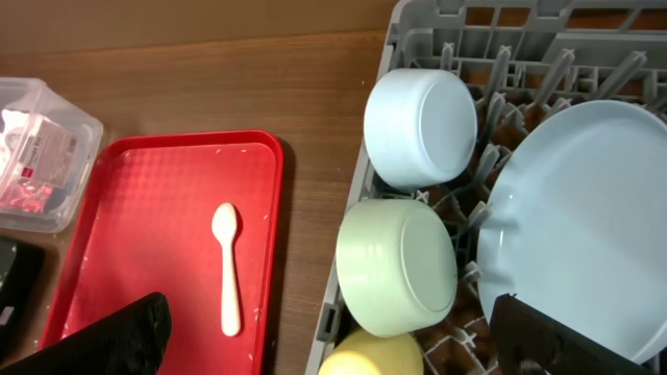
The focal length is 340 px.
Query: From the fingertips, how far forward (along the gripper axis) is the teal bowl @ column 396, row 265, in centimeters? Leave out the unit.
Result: 12.3
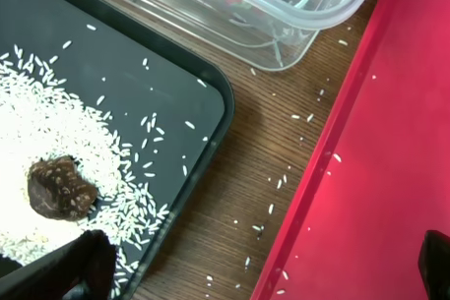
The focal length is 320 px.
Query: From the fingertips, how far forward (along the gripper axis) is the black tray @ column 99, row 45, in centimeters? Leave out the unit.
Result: 13.9
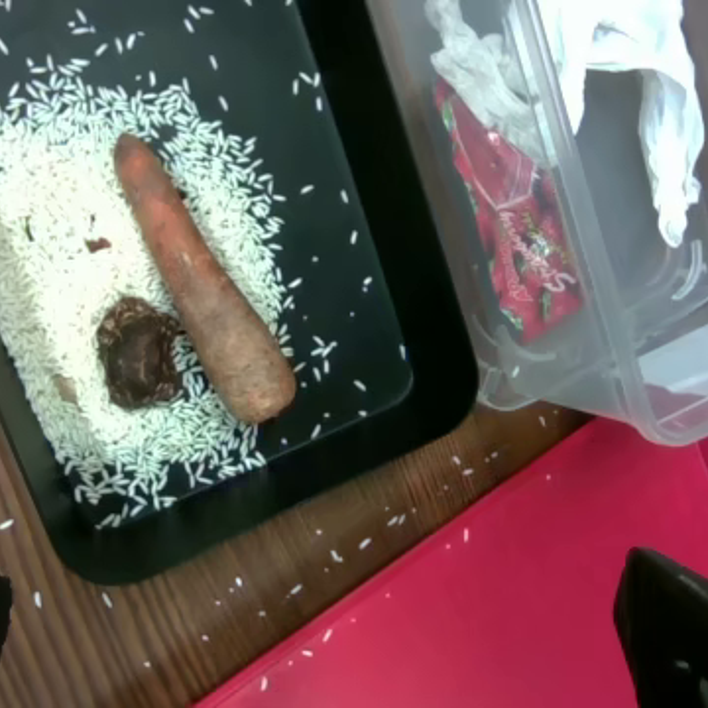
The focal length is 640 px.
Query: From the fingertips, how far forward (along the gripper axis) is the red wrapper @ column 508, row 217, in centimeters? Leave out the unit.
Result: 24.1
